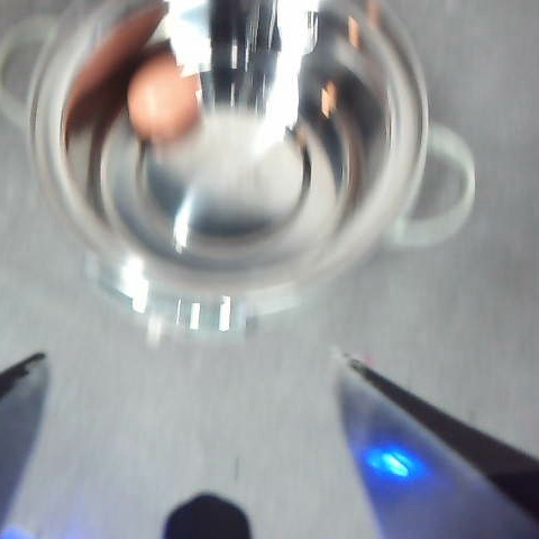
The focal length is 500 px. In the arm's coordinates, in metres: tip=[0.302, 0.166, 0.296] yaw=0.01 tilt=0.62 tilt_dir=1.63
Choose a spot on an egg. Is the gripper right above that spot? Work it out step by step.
Egg: at (163, 99)
Going straight down, the gripper lands at: (209, 385)
Gap right in the picture ≈ -0.034 m
Gap up in the picture ≈ 0.199 m
Picture right, in the arm's axes = (cos(yaw), sin(yaw)) = (cos(0.01), sin(0.01)) = (1.000, 0.010)
Picture up, in the arm's axes = (-sin(yaw), cos(yaw)) = (-0.010, 1.000)
Move = gap right × picture right + gap up × picture up = -0.034 × (1.000, 0.010) + 0.199 × (-0.010, 1.000) = (-0.036, 0.199) m
Goal = tip + move = (0.302, 0.166) + (-0.036, 0.199) = (0.266, 0.365) m
Length of the move = √((-0.036)² + 0.199²) = 0.202 m
Lined up (within 0.02 m)? 0.202 ≥ 0.02, so no
